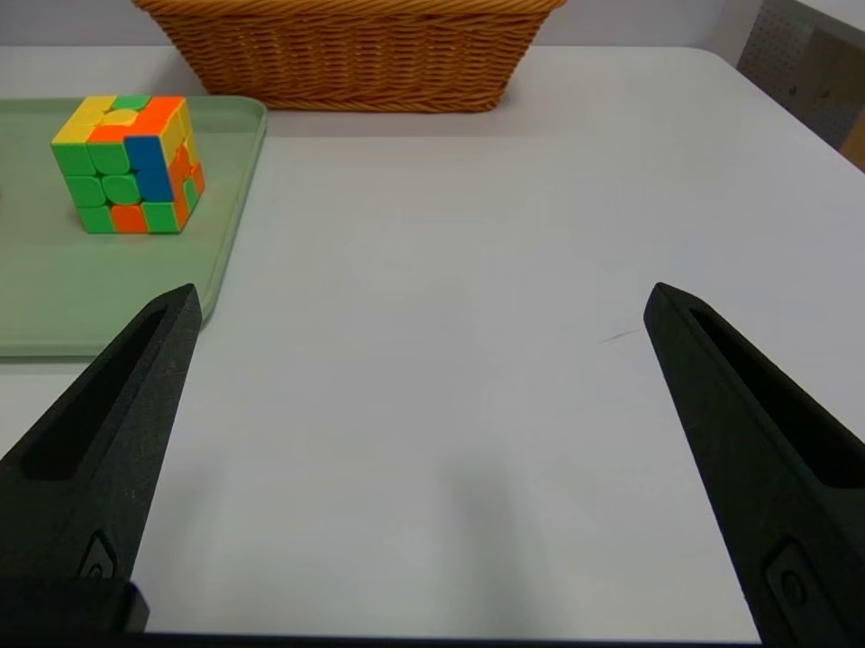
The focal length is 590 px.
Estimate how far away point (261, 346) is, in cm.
26.5
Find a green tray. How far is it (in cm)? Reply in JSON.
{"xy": [11, 286], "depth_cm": 29.3}
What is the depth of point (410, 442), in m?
0.226
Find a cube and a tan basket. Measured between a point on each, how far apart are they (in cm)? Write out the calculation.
Cube: at (123, 145), depth ≈ 28.8 cm
Tan basket: at (312, 55), depth ≈ 41.0 cm
Gap across the image ≈ 13.0 cm
Depth gap = 41.0 − 28.8 = 12.2 cm
Distance = √(gap across the image² + depth gap²) = √(13.0² + 12.2²) = 17.8 cm
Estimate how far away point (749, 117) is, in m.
0.446
